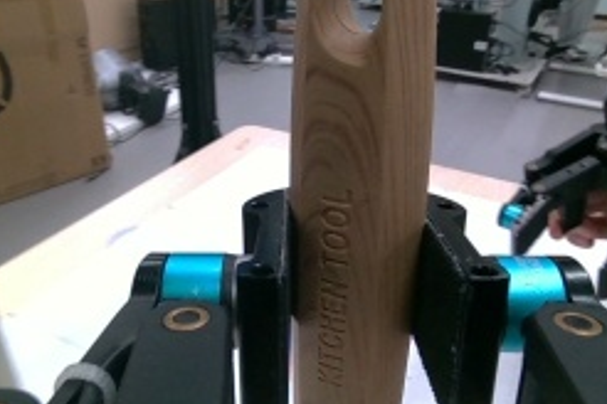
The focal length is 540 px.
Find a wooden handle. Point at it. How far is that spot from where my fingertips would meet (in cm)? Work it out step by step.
Where the fingertips would meet: at (345, 239), depth ~ 11.2 cm
Wooden handle: at (363, 72), depth ~ 8.2 cm
Ahead = object depth - fingertip depth = 8.2 - 11.2 = -3.0 cm
Right of the fingertips ~ 0.0 cm
Down from the fingertips ~ -2.7 cm
Straight-line distance = sqrt(ahead**2 + right**2 + down**2) = sqrt((-3.0)**2 + 0.0**2 + (-2.7)**2) = 4.0 cm
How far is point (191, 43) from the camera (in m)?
1.406
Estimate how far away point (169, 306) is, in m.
0.074
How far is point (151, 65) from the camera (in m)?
3.160
